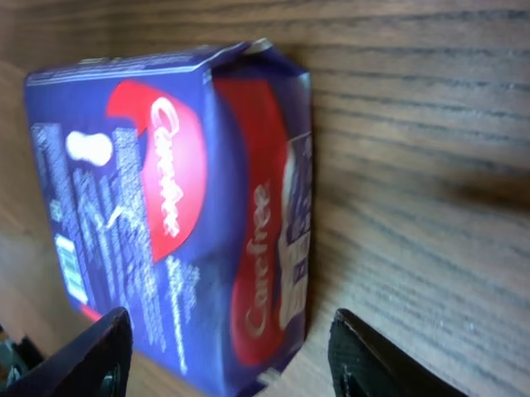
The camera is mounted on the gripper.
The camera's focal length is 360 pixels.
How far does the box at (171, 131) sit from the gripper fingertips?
56mm.
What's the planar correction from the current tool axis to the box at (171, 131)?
Left 16mm, up 45mm.
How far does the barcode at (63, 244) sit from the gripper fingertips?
108mm.
